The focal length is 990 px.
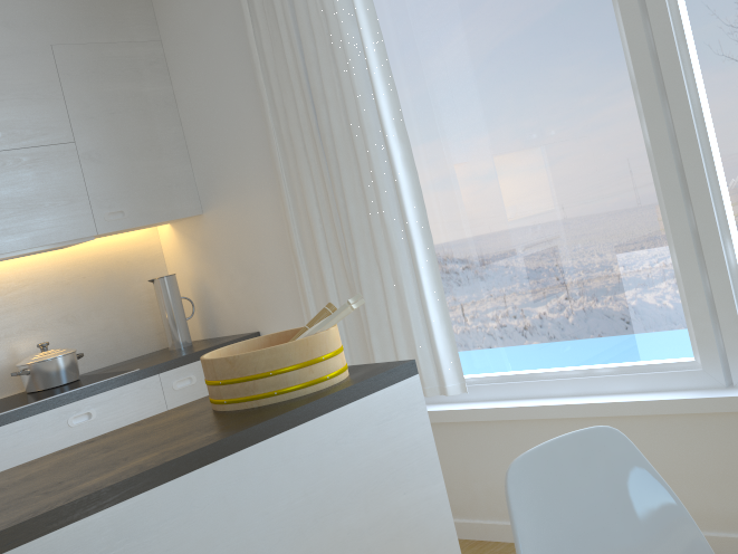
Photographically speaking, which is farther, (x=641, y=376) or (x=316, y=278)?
(x=316, y=278)

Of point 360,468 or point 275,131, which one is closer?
point 360,468

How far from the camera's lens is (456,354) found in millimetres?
3804

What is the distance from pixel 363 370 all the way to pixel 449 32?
1.60 meters

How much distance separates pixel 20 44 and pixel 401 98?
164 centimetres

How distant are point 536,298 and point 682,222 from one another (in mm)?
654

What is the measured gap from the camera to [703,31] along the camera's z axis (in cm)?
309

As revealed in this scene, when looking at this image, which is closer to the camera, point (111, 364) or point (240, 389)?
point (240, 389)

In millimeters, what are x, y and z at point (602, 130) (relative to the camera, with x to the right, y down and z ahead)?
(788, -497, 3376)

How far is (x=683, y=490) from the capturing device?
3349 millimetres

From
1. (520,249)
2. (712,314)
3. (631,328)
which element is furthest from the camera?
(520,249)

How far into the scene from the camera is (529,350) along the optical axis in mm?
3749

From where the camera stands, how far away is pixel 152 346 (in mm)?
4859

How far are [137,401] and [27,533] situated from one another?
2314 millimetres

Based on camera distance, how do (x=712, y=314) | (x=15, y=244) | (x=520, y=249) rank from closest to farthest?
(x=712, y=314) → (x=520, y=249) → (x=15, y=244)

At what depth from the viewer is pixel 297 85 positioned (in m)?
4.04

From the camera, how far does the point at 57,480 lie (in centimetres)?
210

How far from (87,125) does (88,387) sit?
1.18m

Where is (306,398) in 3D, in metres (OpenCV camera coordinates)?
(-0.15, 0.30, 2.42)

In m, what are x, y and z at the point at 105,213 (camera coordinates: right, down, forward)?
(-1.16, -0.28, 4.31)

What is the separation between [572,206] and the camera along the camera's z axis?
3.51 metres

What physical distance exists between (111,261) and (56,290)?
0.33 metres

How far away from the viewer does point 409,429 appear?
2.58 m
